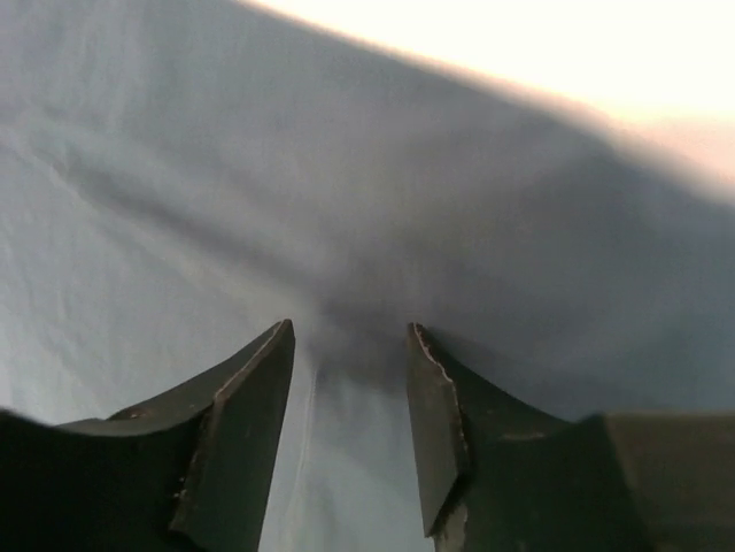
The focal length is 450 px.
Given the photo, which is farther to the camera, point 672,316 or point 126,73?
point 126,73

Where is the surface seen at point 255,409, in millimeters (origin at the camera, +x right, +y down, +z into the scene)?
(-25, 29, 101)

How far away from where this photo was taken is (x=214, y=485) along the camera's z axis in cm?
7.5

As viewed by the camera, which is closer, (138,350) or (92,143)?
(92,143)

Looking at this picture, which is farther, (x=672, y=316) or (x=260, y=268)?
(x=260, y=268)

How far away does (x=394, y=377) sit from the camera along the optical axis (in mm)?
165

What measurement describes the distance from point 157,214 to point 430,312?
146mm

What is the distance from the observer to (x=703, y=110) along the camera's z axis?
0.107 metres

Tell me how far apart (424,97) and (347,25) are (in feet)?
0.129

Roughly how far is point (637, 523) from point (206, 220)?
0.644ft

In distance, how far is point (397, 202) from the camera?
6.05 inches

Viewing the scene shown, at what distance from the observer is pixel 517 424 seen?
0.222 feet

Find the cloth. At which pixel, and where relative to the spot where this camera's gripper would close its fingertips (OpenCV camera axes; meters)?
[230, 173], offset (-0.052, -0.063, 0.041)

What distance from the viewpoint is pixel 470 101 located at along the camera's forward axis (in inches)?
5.32

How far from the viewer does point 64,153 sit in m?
0.253

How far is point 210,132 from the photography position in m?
0.194

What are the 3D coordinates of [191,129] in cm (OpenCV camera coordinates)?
(-7.8, -6.8, 19.8)

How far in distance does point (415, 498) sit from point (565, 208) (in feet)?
0.386
